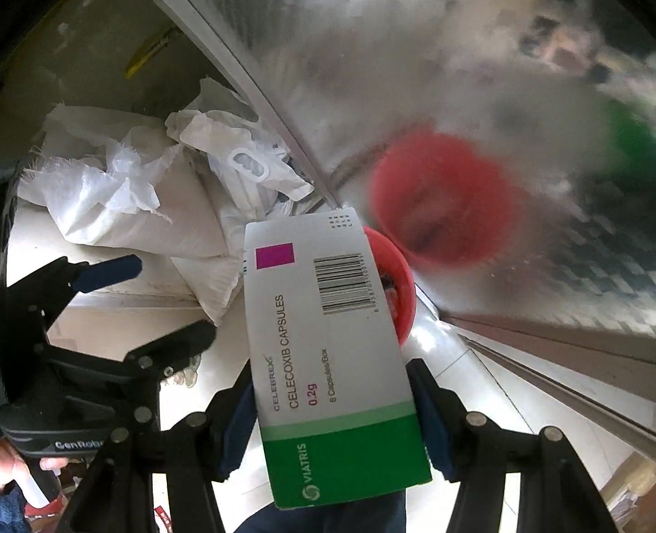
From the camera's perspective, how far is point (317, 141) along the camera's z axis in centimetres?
28.3

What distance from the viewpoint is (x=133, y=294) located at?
0.383 meters

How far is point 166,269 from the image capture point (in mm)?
511

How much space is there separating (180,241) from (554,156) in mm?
502

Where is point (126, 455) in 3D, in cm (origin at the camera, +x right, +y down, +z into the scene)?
(-5.4, 4.8, 4.5)

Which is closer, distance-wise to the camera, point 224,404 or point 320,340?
point 224,404

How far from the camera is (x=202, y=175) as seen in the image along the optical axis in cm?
47.7

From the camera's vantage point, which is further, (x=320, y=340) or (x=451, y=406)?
(x=320, y=340)

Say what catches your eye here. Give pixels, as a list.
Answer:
- bin (401,291)

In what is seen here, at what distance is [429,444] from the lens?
71mm

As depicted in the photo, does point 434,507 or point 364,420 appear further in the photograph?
point 434,507

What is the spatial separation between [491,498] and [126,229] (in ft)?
1.472

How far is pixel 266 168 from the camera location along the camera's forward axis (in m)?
0.428

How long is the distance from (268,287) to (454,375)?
1.819ft

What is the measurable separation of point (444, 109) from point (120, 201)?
0.365 m

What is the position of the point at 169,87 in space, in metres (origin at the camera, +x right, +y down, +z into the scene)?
(-0.234, -0.270, 0.298)

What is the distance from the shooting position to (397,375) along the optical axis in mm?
89

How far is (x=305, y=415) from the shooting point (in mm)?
81
